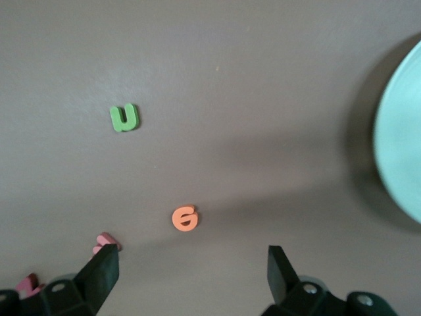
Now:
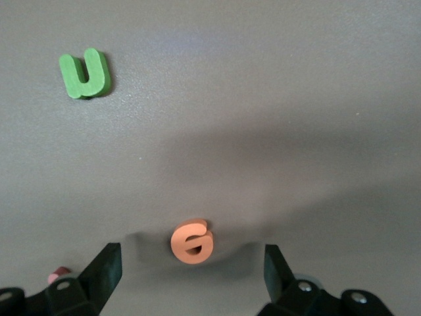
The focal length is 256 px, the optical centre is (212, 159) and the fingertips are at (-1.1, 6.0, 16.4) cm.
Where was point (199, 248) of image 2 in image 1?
[189, 221]
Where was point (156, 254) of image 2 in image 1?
[163, 225]
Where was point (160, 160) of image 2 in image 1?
[167, 168]
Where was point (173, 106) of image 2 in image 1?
[177, 134]
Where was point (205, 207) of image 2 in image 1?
[194, 196]
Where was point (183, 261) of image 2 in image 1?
[179, 229]
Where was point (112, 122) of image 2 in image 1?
[138, 145]
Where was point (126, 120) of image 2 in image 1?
[148, 143]
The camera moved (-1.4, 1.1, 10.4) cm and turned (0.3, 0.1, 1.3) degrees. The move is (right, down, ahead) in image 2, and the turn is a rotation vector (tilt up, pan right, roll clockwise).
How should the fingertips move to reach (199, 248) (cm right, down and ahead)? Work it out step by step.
In image 1: (189, 221)
Lens distortion: small
With the camera's turn undone = (189, 221) rotated by (-0.3, -0.1, -1.3) degrees = (190, 223)
Parallax in y = 223 − 248 = -25 px
Pixels from centre = 223 − 159 = 64 px
Depth = (focal length × move down − pixels from centre × move ahead) / parallax = (256 × 1.1 − 64 × 10.4) / (-25) = (281.6 − 665.6) / (-25) = -384 / (-25) = 15.4 cm
Right of the camera = (x − centre x) × depth / focal length = (199 − 212) × 15.4 / 256 = -0.8 cm
Down from the camera = (y − centre y) × depth / focal length = (248 − 159) × 15.4 / 256 = 5.4 cm
From the fingertips = (right, down, depth) − fingertips = (-0.8, 5.4, 15.4) − (-1.1, 6.0, 16.4) = (0.3, -0.6, -1.0) cm
If I closed now, would that point be between the fingertips? yes
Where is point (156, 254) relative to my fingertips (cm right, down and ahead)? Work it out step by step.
In image 1: (163, 225)
Lens distortion: small
With the camera's turn undone = (163, 225) rotated by (-0.3, -0.1, -1.3) degrees = (164, 228)
Parallax in y = 228 − 254 = -26 px
Pixels from centre = 228 − 159 = 69 px
Depth = (focal length × move down − pixels from centre × move ahead) / parallax = (256 × 1.1 − 69 × 10.4) / (-26) = (281.6 − 717.6) / (-26) = -436 / (-26) = 16.8 cm
Right of the camera = (x − centre x) × depth / focal length = (156 − 212) × 16.8 / 256 = -3.7 cm
Down from the camera = (y − centre y) × depth / focal length = (254 − 159) × 16.8 / 256 = 6.2 cm
From the fingertips = (right, down, depth) − fingertips = (-3.7, 6.2, 16.8) − (-1.1, 6.0, 16.4) = (-2.6, 0.2, 0.4) cm
If I closed now, would that point be between the fingertips? maybe
